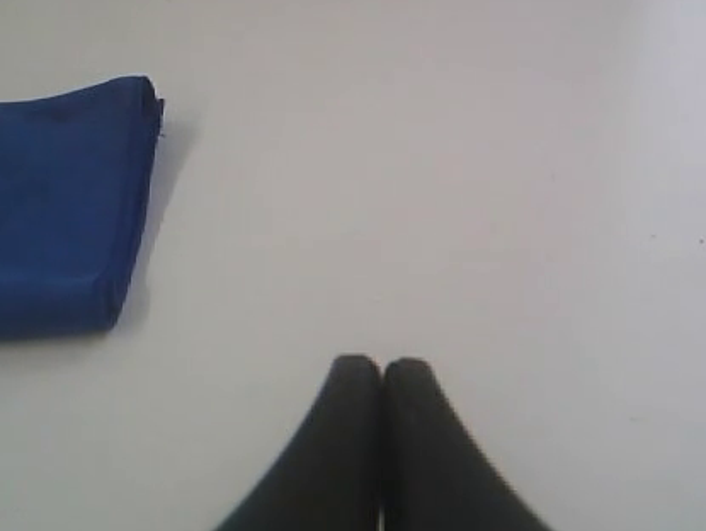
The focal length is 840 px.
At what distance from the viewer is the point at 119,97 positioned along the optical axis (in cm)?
45.2

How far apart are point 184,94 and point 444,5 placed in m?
0.205

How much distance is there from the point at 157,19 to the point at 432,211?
301 mm

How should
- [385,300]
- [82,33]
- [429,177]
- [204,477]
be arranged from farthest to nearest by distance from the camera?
[82,33], [429,177], [385,300], [204,477]

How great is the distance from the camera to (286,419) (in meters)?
0.319

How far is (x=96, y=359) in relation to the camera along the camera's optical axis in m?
0.349

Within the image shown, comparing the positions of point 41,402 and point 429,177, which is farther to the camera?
point 429,177

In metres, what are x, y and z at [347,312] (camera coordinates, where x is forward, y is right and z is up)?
(0.360, -0.002, -0.020)

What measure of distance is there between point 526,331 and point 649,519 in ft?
0.294

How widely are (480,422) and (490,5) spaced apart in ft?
1.208

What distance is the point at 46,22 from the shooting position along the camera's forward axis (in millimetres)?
602

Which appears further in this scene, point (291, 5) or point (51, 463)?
point (291, 5)

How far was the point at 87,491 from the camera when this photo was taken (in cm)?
30.2

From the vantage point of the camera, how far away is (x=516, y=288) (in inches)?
14.34

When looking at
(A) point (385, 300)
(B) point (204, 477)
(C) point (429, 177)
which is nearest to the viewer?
(B) point (204, 477)

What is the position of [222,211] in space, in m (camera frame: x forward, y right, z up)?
(0.419, -0.065, 0.027)

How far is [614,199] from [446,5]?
9.76 inches

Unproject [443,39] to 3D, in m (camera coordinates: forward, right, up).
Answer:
(0.549, 0.060, 0.151)

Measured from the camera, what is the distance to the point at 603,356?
1.091ft

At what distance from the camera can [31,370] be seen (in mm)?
347

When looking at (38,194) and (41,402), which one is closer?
(41,402)

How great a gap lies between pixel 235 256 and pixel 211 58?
0.671 ft

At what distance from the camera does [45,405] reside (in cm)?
33.2
